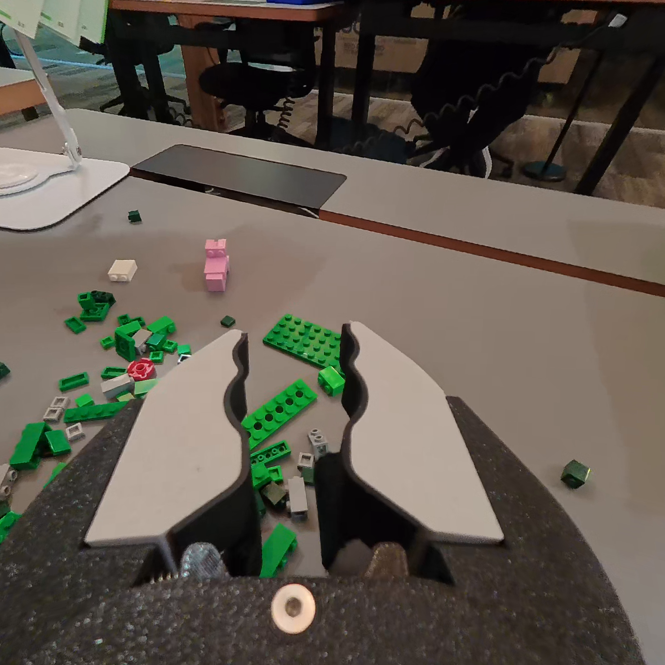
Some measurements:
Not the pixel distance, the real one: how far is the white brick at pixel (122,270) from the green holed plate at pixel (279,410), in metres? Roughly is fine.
0.19 metres

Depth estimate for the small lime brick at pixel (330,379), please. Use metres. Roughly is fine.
0.22 metres

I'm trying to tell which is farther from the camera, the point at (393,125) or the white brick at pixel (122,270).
the point at (393,125)

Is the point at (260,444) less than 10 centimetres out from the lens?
no

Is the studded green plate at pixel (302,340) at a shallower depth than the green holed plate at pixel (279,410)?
no

